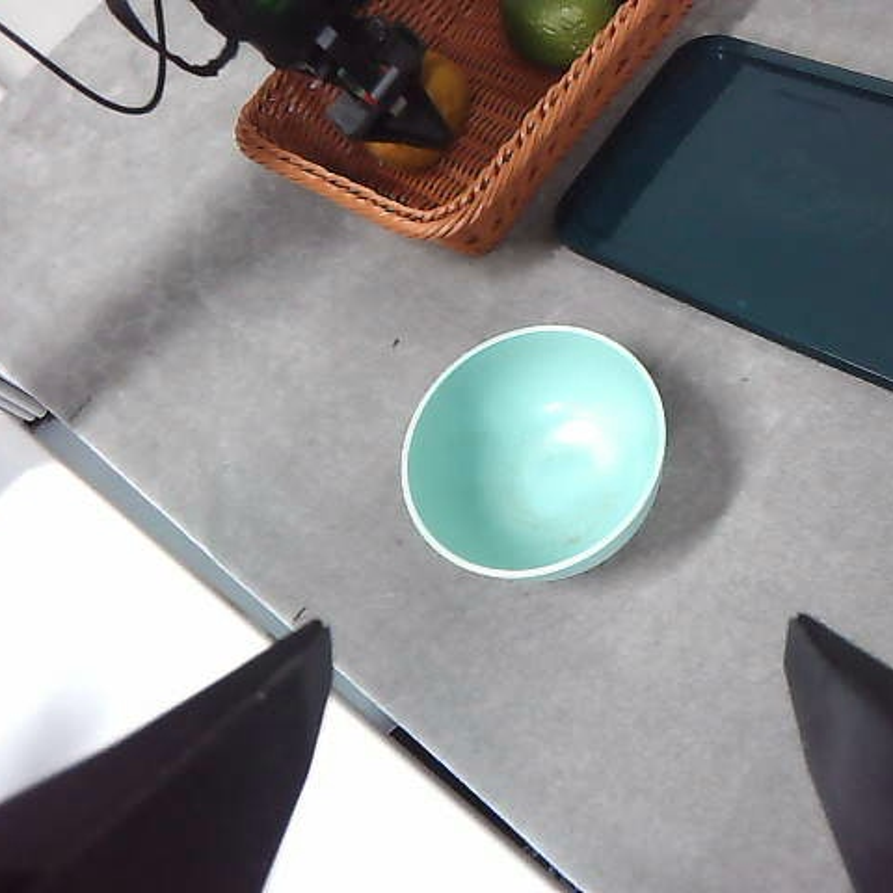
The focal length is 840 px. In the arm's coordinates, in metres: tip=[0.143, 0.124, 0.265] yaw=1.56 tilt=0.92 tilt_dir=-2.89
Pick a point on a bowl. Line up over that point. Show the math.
Bowl: at (533, 453)
Spot straight below the gripper: (748, 812)
Gap right in the picture ≈ -0.088 m
Gap up in the picture ≈ 0.164 m
Picture right, in the arm's axes = (cos(yaw), sin(yaw)) = (cos(1.56), sin(1.56)) = (0.011, 1.000)
Picture up, in the arm's axes = (-sin(yaw), cos(yaw)) = (-1.000, 0.011)
Move = gap right * picture right + gap up * picture up = -0.088 * (0.011, 1.000) + 0.164 * (-1.000, 0.011) = (-0.165, -0.086) m
Target = tip + move = (0.143, 0.124) + (-0.165, -0.086) = (-0.022, 0.038) m
Length of the move = sqrt((-0.165)^2 + (-0.086)^2) = 0.186 m
Already lined up (within 0.02 m)? 0.186 >= 0.02, so no
